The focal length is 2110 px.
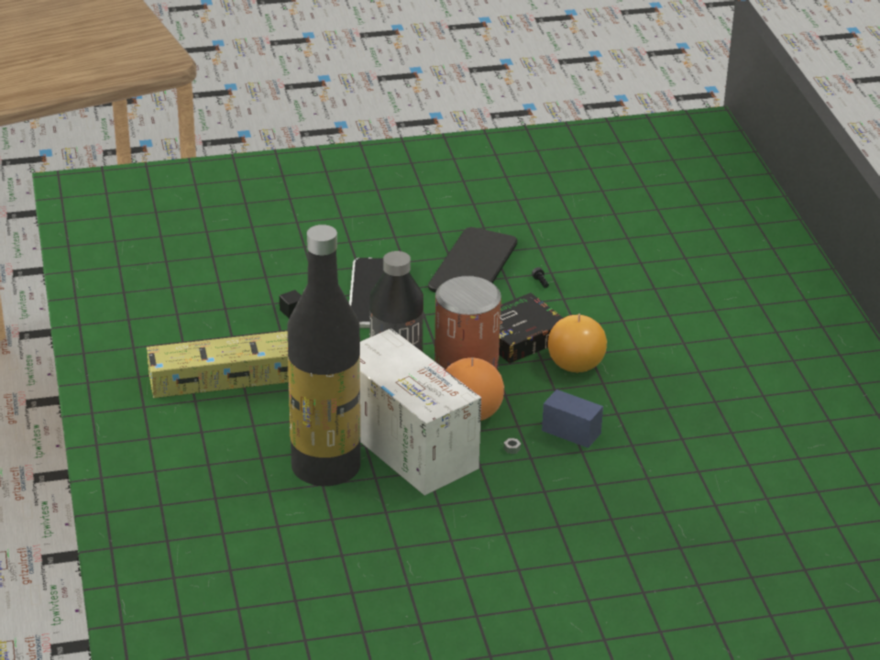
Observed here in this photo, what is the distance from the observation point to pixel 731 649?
208.1 centimetres

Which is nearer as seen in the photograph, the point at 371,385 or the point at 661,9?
the point at 371,385

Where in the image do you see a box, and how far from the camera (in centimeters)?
(524, 327), 247.5 centimeters

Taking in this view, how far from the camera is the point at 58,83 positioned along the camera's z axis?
11.811 ft

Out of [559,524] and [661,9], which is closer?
[559,524]

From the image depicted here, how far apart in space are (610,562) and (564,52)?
2657mm

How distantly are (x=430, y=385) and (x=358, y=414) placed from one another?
8.3 centimetres

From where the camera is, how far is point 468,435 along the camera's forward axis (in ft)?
7.43

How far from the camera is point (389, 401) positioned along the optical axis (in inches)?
88.67

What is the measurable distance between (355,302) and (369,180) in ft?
0.97

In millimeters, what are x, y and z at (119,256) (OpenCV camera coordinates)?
(-400, -92, 2631)

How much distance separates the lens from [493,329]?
2.39 meters

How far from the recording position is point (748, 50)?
285.6cm

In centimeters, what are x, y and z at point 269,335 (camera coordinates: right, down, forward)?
(-19.7, 0.7, 243.3)

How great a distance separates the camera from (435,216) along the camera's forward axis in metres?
2.72

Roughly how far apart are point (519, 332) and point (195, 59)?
7.682ft

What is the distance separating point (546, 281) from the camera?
8.469ft

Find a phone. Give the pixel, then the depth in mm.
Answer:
(475,257), 2628 mm

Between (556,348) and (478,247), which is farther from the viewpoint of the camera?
(478,247)
